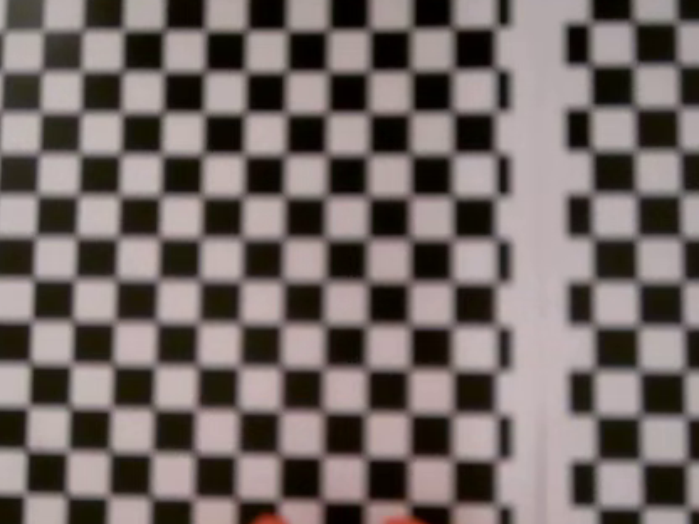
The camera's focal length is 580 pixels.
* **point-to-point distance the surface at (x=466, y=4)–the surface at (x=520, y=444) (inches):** 3
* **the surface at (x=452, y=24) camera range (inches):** 4
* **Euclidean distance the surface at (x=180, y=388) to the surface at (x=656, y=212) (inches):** 3
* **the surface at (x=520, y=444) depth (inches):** 4
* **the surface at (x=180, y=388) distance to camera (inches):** 4
